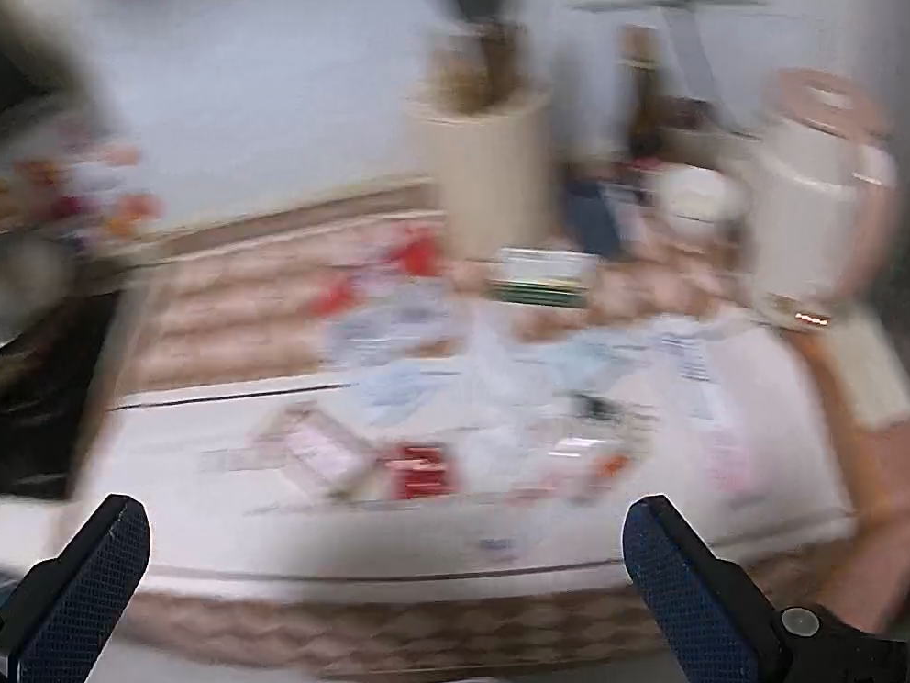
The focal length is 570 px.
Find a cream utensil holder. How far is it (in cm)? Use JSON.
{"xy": [490, 162], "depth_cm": 60.8}
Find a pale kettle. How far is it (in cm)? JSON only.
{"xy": [821, 225], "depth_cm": 40.5}
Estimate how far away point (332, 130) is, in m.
0.77
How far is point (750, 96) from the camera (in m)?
0.64
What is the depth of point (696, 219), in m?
0.59
